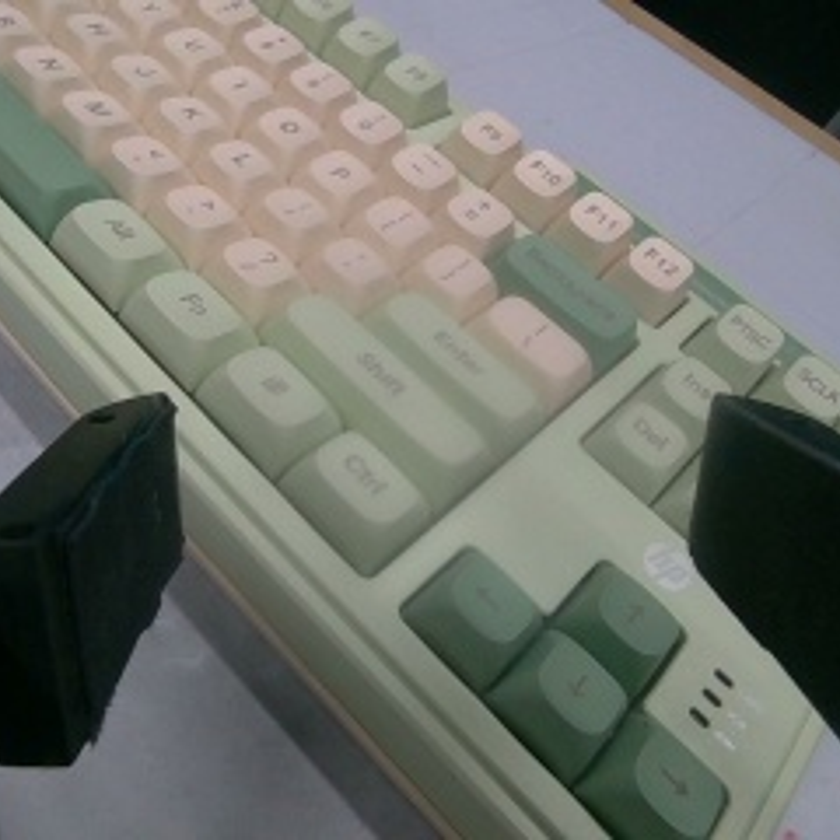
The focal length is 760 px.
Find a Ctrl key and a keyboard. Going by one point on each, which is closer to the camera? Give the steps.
Ctrl key: pixel (365, 505), depth ≈ 12.9 cm
Keyboard: pixel (260, 236), depth ≈ 16.8 cm
Depths: 12.9 < 16.8
Closer: Ctrl key
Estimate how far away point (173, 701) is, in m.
0.128
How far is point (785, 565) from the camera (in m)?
0.081
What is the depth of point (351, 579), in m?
0.127
